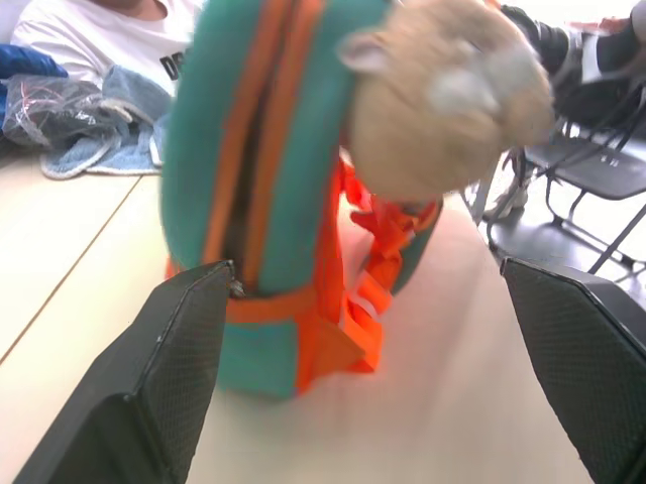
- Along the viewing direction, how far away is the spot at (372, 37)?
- I'd estimate 5.1 in.
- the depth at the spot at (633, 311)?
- Roughly 2.6 in.
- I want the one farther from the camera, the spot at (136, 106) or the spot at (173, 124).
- Looks like the spot at (136, 106).
